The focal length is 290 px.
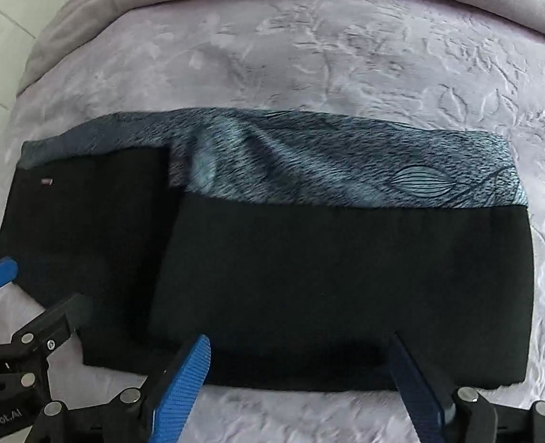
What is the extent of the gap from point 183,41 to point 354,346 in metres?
0.346

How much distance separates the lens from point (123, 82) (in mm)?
289

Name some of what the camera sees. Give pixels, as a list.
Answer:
- blue-grey patterned band (353, 169)

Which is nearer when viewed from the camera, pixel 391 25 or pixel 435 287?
pixel 435 287

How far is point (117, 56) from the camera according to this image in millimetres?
310

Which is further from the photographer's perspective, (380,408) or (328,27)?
(328,27)

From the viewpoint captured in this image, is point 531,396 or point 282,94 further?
point 282,94

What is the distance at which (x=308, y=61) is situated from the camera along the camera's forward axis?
22.6 centimetres

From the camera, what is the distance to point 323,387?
0.521ft

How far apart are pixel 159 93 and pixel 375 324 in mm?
289

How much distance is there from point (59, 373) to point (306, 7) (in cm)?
44.0

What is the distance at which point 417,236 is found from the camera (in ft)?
0.551

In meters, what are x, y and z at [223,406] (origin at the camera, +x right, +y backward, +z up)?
(-0.037, -0.173, -0.126)

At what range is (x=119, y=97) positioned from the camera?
284mm

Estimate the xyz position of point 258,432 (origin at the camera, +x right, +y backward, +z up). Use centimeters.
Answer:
(-1.3, -16.4, -14.3)

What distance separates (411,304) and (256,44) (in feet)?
0.857

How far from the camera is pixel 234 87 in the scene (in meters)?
0.250

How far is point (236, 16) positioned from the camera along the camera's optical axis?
270 millimetres
